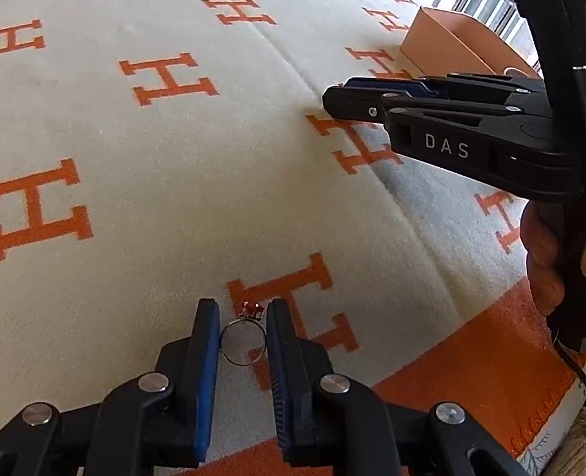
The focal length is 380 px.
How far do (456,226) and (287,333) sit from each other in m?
0.148

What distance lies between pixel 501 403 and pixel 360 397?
0.134 metres

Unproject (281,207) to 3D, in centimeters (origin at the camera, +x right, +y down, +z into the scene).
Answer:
(-0.5, -1.4, 17.4)

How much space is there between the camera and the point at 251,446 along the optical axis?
0.391ft

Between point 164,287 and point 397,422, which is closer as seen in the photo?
point 397,422

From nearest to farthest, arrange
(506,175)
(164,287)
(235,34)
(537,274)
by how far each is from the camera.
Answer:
(506,175) < (164,287) < (537,274) < (235,34)

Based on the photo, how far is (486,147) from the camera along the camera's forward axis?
119 millimetres

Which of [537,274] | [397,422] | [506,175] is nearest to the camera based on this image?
[397,422]

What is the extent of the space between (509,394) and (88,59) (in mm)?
303

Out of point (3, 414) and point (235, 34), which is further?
point (235, 34)

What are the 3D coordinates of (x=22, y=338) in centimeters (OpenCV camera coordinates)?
(-9.6, 3.8, 10.7)

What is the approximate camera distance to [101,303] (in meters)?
0.125

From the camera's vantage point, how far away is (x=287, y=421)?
0.075 metres

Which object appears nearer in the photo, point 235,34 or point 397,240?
point 397,240

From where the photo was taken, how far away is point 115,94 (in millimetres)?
176

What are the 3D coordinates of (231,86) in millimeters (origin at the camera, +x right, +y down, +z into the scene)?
(-34, -88, 206)

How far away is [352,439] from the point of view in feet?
0.216

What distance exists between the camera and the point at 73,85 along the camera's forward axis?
0.559 feet

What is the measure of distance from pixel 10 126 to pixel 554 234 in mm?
272

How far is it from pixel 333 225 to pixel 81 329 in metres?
0.118

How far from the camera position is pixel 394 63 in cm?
28.7

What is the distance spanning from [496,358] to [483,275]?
4.8 centimetres

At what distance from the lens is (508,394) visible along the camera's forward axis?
164 mm
